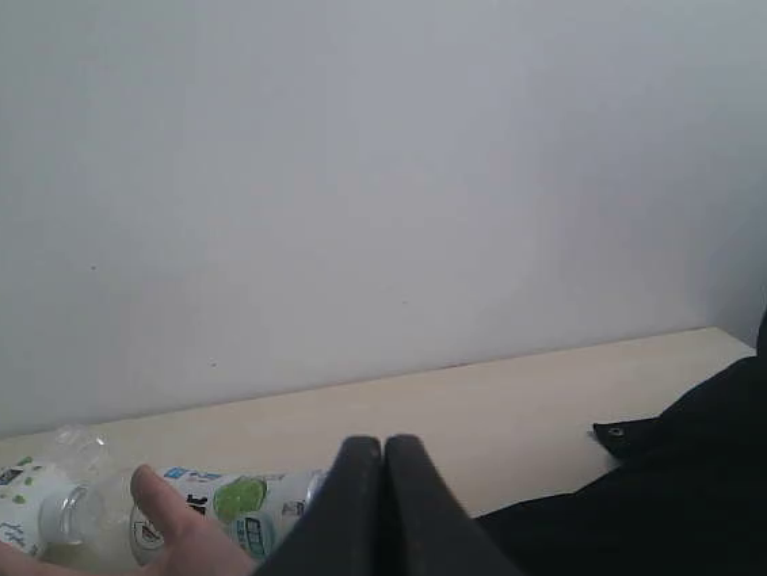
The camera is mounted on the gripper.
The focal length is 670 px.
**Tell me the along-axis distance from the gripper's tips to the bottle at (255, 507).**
0.238 meters

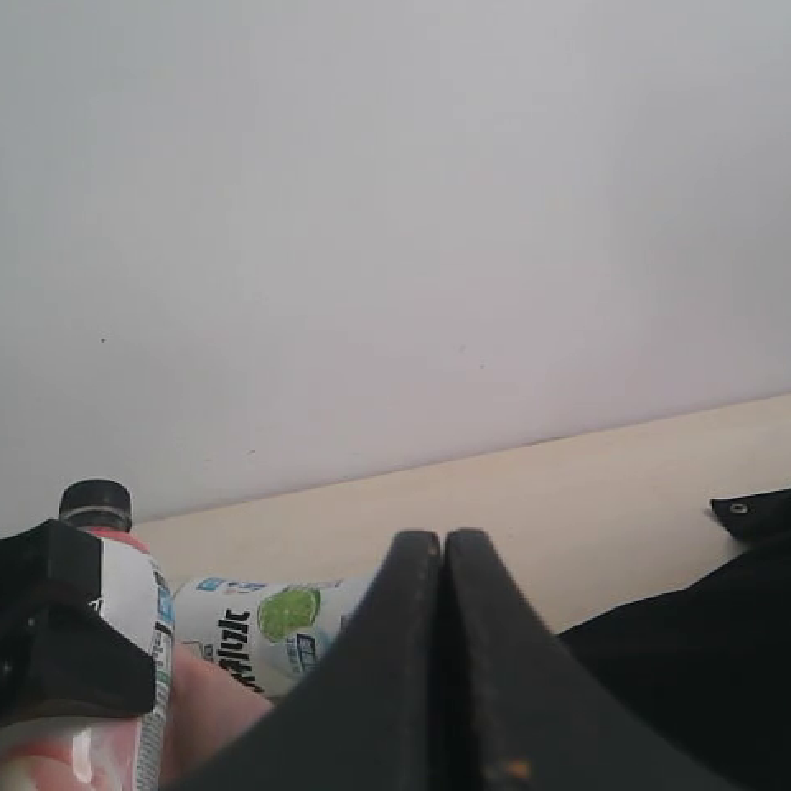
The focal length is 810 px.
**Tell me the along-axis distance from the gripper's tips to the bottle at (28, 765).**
0.054 meters

